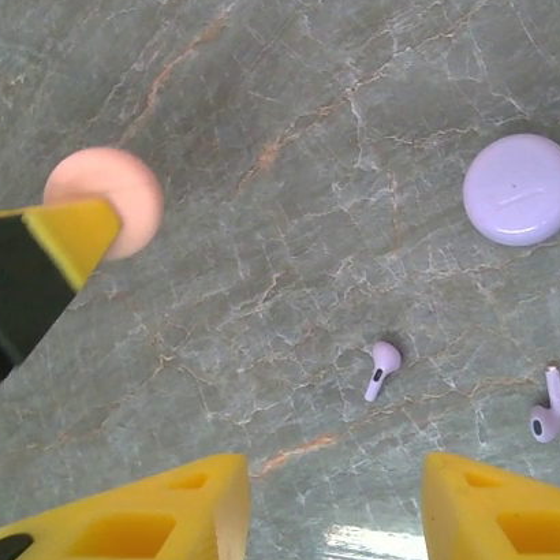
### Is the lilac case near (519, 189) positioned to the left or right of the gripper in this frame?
Right.

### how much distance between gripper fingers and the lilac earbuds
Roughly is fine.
17 centimetres.

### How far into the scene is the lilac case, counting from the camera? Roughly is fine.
23 centimetres.

